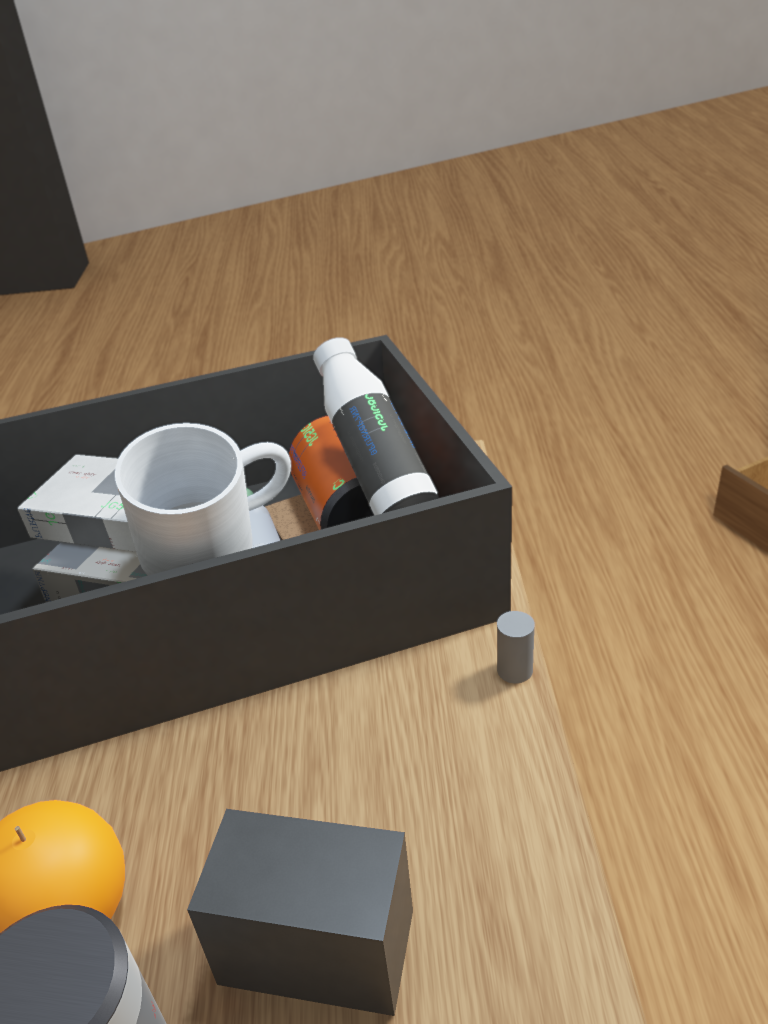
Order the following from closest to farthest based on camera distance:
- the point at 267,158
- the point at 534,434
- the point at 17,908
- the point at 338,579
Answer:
1. the point at 17,908
2. the point at 338,579
3. the point at 534,434
4. the point at 267,158

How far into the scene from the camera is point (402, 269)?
9.373 feet

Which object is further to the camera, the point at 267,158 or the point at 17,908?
the point at 267,158

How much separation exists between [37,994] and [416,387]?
495 millimetres

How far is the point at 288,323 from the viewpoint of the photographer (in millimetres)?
2586

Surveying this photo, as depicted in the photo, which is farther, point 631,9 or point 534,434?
point 631,9

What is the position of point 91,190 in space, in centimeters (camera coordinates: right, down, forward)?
(-108.3, -119.1, 323.3)

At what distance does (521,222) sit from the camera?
10.262ft

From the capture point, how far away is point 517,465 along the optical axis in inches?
74.78

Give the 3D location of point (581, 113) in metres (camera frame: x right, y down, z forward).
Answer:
(0.915, -1.847, 4.045)

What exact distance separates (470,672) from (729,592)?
107.2 centimetres

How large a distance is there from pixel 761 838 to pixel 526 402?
1.193 metres

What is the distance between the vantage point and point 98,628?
536 millimetres

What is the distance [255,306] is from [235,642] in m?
2.268

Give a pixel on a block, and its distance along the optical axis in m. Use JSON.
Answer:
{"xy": [306, 910], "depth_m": 0.404}

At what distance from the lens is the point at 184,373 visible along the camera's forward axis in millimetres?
2376

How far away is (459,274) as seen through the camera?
2786 mm

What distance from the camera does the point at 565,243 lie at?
2.931 meters

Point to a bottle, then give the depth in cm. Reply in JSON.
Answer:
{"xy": [371, 431], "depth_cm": 60.4}
